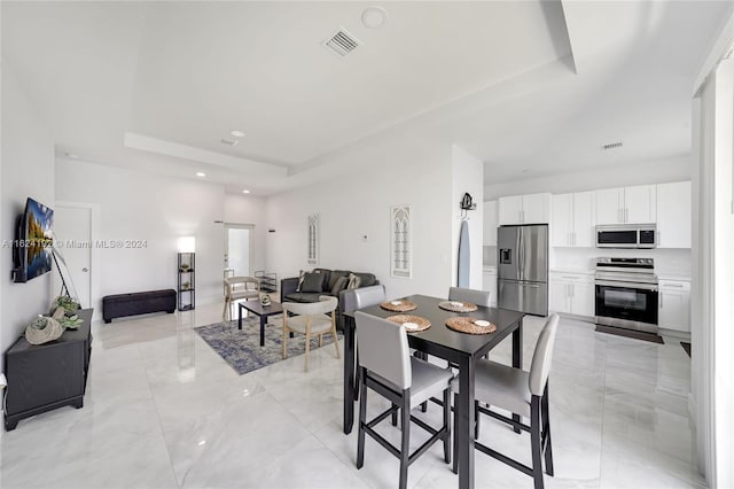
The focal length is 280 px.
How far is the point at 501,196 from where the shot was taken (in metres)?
6.27

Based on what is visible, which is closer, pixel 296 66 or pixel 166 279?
pixel 296 66

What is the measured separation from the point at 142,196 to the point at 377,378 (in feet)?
19.8

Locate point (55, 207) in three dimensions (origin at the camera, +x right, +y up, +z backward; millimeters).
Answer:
(-5214, 624, -4738)

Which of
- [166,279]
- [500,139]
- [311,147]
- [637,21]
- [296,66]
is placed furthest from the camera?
[166,279]

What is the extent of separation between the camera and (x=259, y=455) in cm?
192

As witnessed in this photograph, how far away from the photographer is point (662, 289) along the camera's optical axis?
14.2 ft

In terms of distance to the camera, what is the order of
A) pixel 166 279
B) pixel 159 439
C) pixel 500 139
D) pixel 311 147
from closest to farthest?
pixel 159 439
pixel 500 139
pixel 311 147
pixel 166 279

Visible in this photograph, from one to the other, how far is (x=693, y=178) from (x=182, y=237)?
744 cm

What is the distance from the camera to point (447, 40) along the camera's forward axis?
7.10 ft

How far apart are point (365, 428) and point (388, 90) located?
2.97 metres

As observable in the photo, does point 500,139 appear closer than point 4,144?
No

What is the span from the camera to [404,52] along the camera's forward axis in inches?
90.4

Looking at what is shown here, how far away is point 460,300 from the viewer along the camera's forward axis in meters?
2.86

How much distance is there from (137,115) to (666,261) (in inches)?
319

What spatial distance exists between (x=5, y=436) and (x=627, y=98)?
19.5 ft

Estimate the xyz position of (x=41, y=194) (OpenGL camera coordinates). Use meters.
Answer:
(-3.67, 0.56, -3.19)

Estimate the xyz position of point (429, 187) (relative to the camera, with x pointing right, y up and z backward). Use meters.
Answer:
(0.94, 0.86, -4.27)

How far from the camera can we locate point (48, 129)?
11.1 feet

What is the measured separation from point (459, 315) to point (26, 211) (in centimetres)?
375

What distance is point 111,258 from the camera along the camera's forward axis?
5.23 metres

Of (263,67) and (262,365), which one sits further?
(262,365)

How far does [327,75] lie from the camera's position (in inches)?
103
